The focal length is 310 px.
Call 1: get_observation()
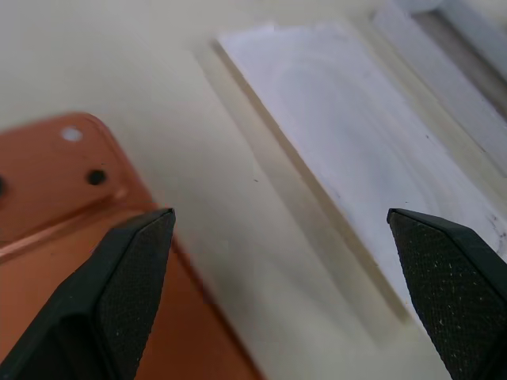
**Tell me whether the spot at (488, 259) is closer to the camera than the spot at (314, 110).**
yes

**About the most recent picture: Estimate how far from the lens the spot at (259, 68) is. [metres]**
0.188 metres

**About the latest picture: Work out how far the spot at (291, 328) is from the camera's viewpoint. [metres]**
0.123 metres

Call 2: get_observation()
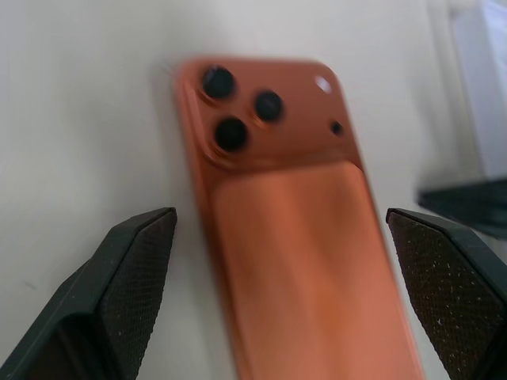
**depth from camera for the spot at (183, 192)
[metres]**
0.105 metres

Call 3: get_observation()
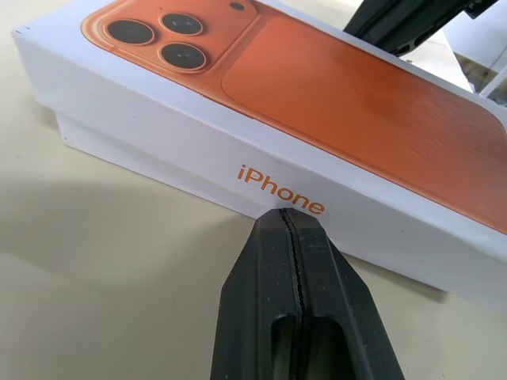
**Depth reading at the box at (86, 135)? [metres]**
0.104 metres

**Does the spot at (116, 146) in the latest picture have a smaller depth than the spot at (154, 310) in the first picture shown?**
no

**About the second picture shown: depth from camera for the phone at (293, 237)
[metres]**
0.107 metres

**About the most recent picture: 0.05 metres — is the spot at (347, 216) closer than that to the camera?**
no

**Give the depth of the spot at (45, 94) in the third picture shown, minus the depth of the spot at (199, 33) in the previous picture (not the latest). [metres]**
-0.028 metres

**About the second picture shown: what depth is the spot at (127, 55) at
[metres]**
0.106 metres

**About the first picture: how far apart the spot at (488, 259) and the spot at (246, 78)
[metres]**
0.151 metres

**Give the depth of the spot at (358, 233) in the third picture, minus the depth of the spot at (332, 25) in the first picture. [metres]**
-0.137 metres

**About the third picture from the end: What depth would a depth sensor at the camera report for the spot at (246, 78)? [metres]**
0.182 metres

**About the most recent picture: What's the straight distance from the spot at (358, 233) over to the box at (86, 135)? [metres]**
0.094 metres

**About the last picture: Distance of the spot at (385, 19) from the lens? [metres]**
0.158 metres

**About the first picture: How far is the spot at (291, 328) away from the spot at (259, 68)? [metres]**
0.144 metres

